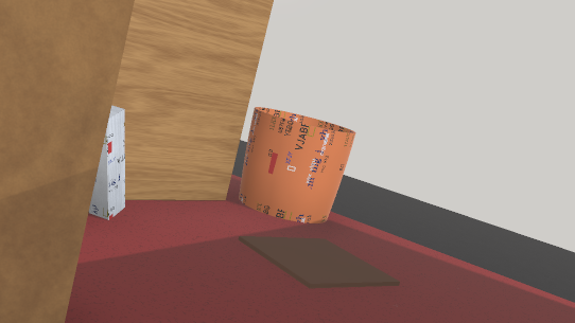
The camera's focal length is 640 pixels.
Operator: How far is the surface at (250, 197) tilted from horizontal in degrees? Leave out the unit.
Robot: 84
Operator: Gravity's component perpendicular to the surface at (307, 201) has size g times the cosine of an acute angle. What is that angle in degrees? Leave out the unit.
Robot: 85
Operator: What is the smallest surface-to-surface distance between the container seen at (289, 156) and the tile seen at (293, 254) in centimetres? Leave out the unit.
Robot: 5
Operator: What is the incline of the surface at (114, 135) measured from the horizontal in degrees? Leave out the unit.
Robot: 90
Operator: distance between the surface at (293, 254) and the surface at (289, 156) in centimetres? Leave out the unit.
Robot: 12
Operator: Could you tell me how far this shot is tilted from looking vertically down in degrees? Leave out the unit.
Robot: 82
